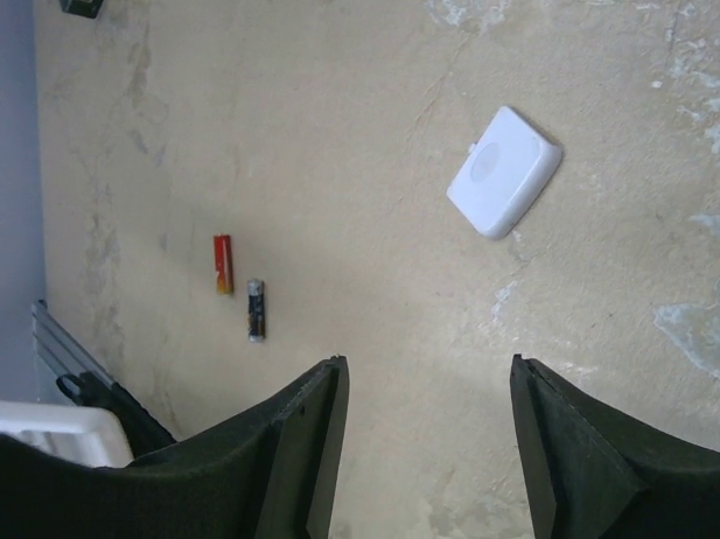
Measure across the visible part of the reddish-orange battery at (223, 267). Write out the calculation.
Actual size ≈ 4.3 cm
Edge pixels: (221, 234), (225, 294)
Apparent size = sqrt((225 - 221)^2 + (294 - 234)^2) = 60 px
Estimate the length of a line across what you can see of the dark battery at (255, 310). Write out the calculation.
Actual size ≈ 4.3 cm
Edge pixels: (255, 279), (257, 342)
Apparent size = sqrt((257 - 255)^2 + (342 - 279)^2) = 63 px
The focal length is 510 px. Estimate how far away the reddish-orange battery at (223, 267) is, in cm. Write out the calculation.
Distance = focal length * actual size / apparent size = 510 * 4.3 / 60 = 36.5 cm
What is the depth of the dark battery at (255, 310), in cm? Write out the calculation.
Distance = focal length * actual size / apparent size = 510 * 4.3 / 63 = 34.8 cm
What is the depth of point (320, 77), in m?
0.287
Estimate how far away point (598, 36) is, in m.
0.190
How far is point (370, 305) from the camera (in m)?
0.281
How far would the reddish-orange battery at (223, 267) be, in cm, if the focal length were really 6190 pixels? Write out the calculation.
Distance = focal length * actual size / apparent size = 6190 * 4.3 / 60 = 443.6 cm
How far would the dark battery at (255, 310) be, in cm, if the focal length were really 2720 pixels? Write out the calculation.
Distance = focal length * actual size / apparent size = 2720 * 4.3 / 63 = 185.7 cm
